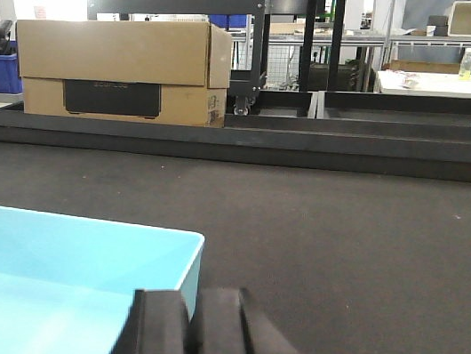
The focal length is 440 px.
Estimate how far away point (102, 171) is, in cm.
95.0
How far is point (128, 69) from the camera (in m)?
1.00
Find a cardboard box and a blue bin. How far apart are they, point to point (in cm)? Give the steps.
Cardboard box: pixel (131, 71), depth: about 100.5 cm
Blue bin: pixel (19, 295), depth: about 55.2 cm
Difference across the image: about 42.1 cm
Depth difference = 100.5 - 55.2 = 45.3 cm
Total distance = sqrt(difference across the image^2 + depth difference^2) = sqrt(42.1^2 + 45.3^2) = 61.8 cm
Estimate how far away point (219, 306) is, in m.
0.10
